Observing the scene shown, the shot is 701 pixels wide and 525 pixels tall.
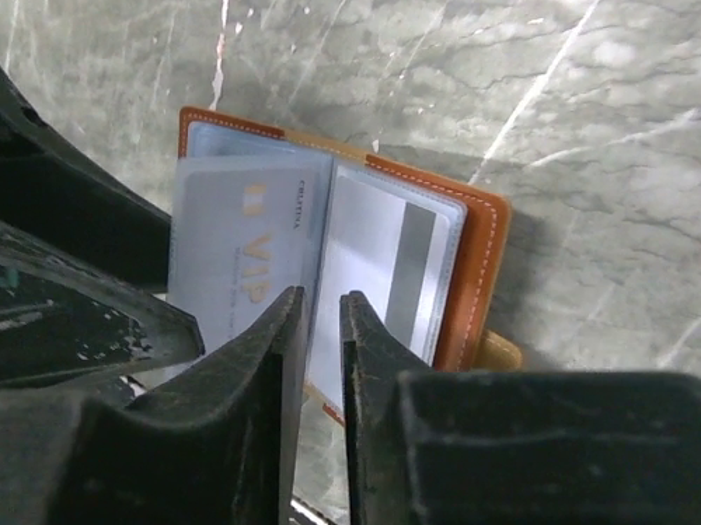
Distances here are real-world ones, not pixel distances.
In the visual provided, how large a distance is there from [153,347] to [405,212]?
0.08m

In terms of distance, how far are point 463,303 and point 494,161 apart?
0.151ft

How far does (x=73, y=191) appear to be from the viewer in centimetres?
17.6

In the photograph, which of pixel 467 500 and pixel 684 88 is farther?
pixel 684 88

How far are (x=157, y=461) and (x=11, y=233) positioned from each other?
4.44 inches

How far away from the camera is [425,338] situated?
17.6cm

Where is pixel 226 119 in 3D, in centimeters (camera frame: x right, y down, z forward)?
(-5.2, -6.0, 22.7)

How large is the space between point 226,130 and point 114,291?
10.4cm

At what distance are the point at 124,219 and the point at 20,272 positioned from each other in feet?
0.17

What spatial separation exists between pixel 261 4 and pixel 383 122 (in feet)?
0.24

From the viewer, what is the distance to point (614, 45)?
14.9cm

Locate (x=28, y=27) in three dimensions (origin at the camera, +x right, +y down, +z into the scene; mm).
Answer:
(-186, -136, 307)

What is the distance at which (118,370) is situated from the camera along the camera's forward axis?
0.15m

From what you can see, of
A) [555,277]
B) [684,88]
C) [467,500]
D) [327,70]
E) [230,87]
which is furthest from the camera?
[230,87]

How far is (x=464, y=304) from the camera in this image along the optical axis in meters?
0.17

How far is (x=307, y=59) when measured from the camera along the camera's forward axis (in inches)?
8.09

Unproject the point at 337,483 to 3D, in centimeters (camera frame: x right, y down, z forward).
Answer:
(-0.6, 9.4, 23.9)

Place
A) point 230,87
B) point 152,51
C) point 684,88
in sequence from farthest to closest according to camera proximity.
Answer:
point 152,51 → point 230,87 → point 684,88

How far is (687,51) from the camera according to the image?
0.459ft

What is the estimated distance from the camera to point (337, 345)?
0.689 feet

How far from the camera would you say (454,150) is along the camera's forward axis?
7.10 inches

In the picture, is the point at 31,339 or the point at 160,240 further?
the point at 160,240

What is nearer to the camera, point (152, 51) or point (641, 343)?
point (641, 343)
